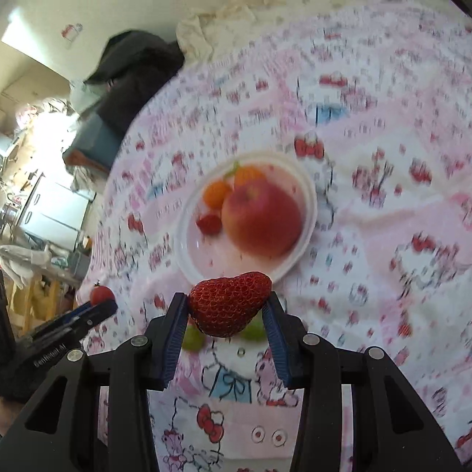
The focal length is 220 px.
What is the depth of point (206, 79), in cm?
56.3
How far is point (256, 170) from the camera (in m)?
0.28
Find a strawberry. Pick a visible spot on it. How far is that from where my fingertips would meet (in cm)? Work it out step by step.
Where the fingertips would meet: at (226, 303), depth ~ 12.9 cm
Strawberry: at (230, 303), depth ~ 11.0 cm
Ahead = object depth - fingertip depth = 11.0 - 12.9 = -1.9 cm
Right of the fingertips ~ 0.2 cm
Down from the fingertips ~ -0.5 cm
Straight-line distance = sqrt(ahead**2 + right**2 + down**2) = sqrt((-1.9)**2 + 0.2**2 + (-0.5)**2) = 2.0 cm
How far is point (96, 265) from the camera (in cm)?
45.5
